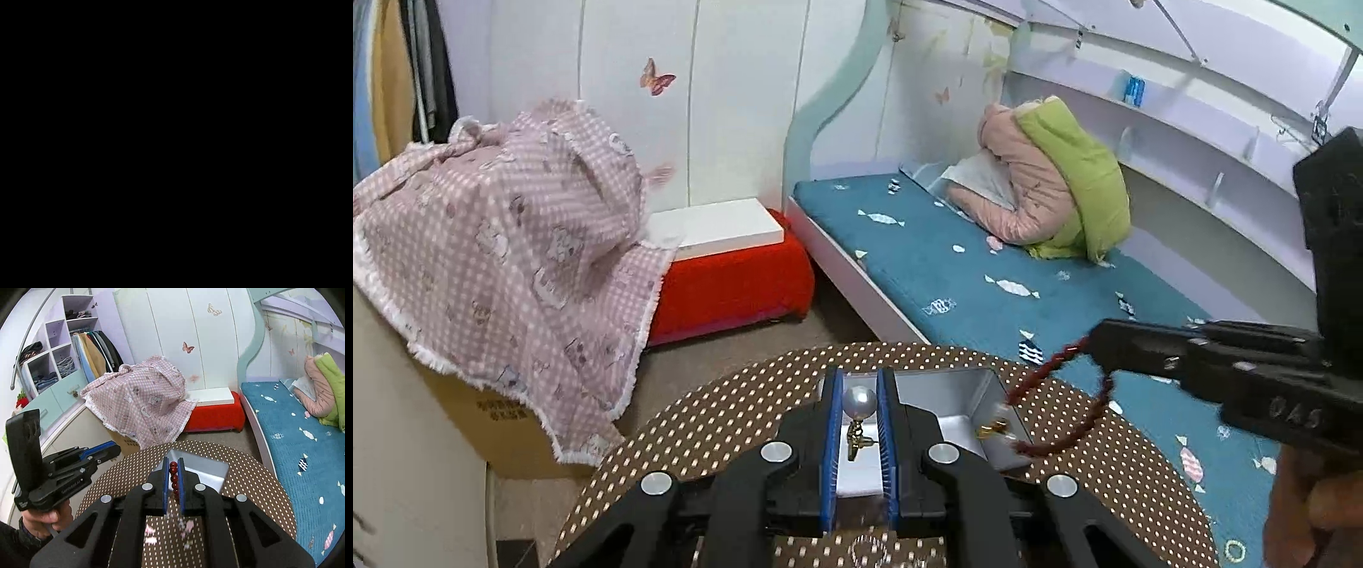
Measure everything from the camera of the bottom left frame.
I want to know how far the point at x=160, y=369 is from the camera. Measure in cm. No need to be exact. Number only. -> 107
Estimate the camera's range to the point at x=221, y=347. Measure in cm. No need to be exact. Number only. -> 109
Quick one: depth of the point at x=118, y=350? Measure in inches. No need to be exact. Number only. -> 47
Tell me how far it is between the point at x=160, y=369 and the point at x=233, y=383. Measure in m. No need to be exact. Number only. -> 0.82
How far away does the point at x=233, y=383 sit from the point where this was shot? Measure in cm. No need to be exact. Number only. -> 131
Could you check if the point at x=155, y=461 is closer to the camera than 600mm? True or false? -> true
